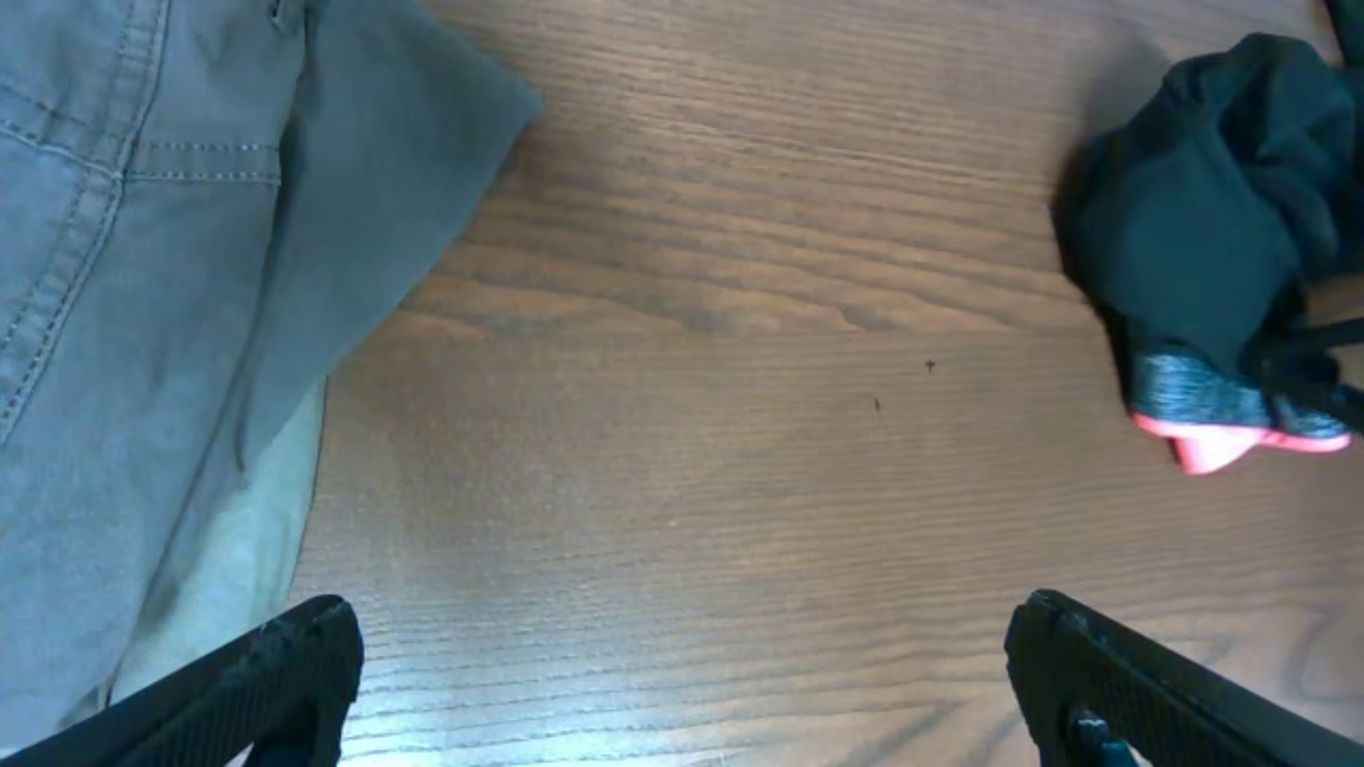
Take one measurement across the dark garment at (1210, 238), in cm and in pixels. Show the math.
Actual size ≈ 19.3 cm
Opposite edges: (1210, 56), (1210, 422)
Size in the image = 422 - 56 = 366 px
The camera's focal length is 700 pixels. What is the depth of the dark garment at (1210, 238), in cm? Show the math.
Distance = focal length * actual size / size in the image = 700 * 19.3 / 366 = 36.9 cm
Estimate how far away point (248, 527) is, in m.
0.23
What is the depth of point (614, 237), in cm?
30.5
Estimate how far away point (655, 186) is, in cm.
31.5
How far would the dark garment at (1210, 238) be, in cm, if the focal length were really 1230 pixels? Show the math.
Distance = focal length * actual size / size in the image = 1230 * 19.3 / 366 = 64.9 cm
